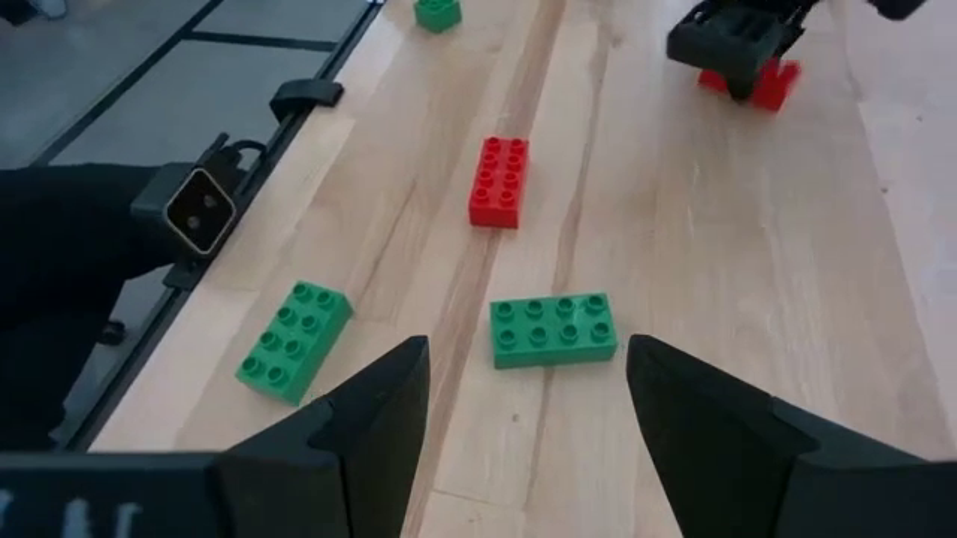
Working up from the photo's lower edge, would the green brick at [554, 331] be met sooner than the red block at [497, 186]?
Yes.
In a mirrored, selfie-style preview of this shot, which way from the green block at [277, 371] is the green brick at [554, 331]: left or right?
Left.
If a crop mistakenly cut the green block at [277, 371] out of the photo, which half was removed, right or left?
Left.
